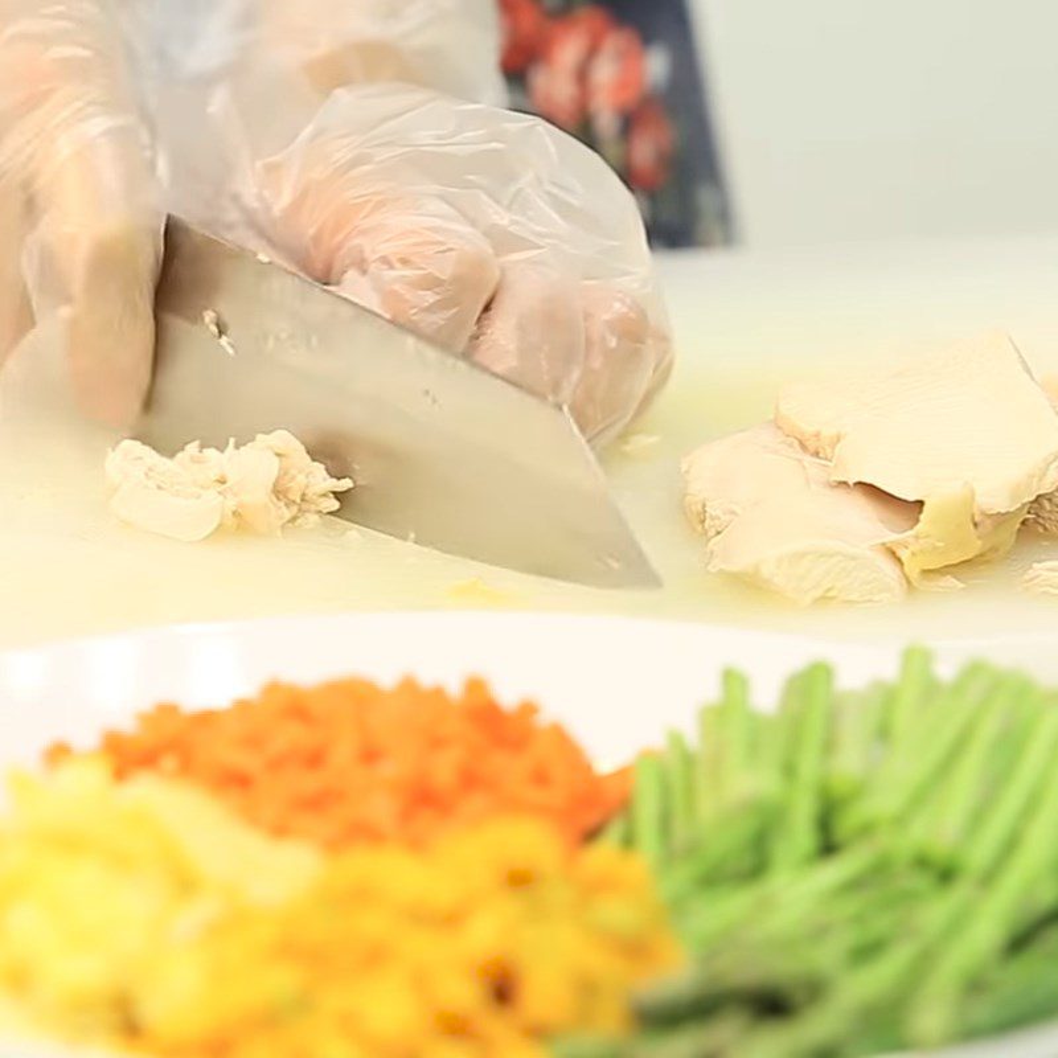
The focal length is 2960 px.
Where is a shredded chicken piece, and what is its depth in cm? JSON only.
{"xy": [222, 488], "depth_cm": 80.8}
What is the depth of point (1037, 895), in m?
0.53
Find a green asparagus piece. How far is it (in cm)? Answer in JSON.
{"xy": [806, 771], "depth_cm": 55.1}
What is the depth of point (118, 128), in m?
0.85
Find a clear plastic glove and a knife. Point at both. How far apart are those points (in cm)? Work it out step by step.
Clear plastic glove: at (472, 240), depth ≈ 84.9 cm
Knife: at (380, 415), depth ≈ 80.3 cm
Offset across the image ≈ 5.8 cm
Depth offset = 84.9 − 80.3 = 4.6 cm
Distance = √(offset across the image² + depth offset²) = √(5.8² + 4.6²) = 7.4 cm
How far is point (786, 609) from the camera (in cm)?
77.2
